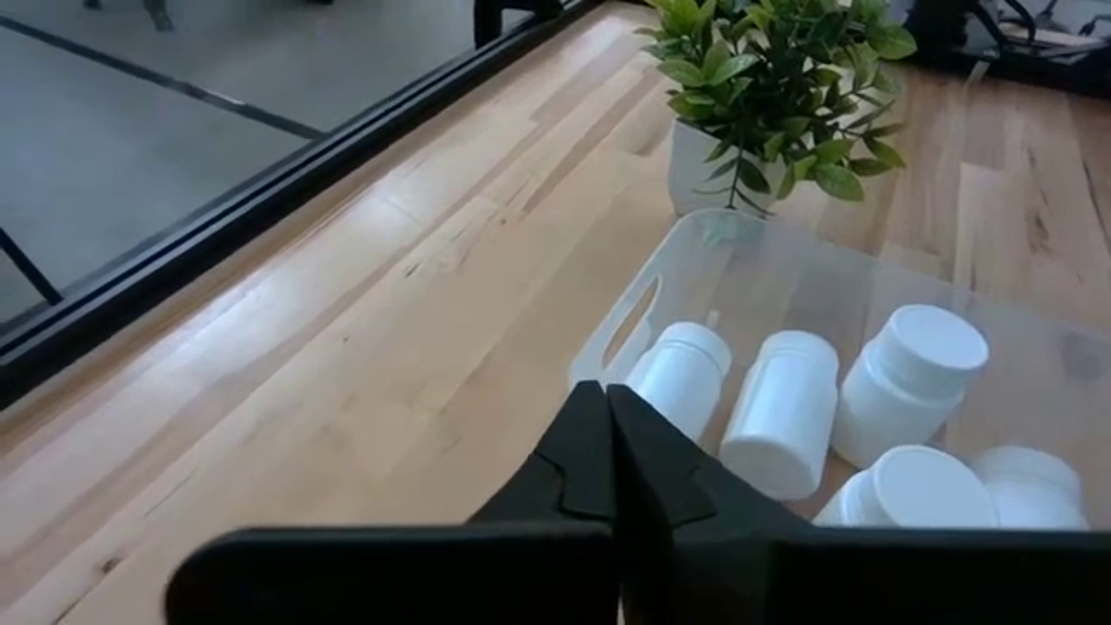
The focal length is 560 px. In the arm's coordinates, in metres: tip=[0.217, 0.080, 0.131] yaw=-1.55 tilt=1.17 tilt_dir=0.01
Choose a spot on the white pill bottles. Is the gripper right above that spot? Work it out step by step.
White pill bottles: at (780, 414)
Going straight down, the gripper lands: below the picture
Error right in the picture ≈ 0.083 m
Error up in the picture ≈ 0.074 m
Picture right, in the arm's axes = (cos(yaw), sin(yaw)) = (cos(-1.55), sin(-1.55)) = (0.021, -1.000)
Picture up, in the arm's axes = (-sin(yaw), cos(yaw)) = (1.000, 0.021)
Move = error right × picture right + error up × picture up = 0.083 × (0.021, -1.000) + 0.074 × (1.000, 0.021) = (0.076, -0.081) m
Goal = tip + move = (0.217, 0.080) + (0.076, -0.081) = (0.293, -0.001) m
Length of the move = √(0.076² + (-0.081)²) = 0.111 m
Lined up (within 0.02 m)? 0.111 ≥ 0.02, so no
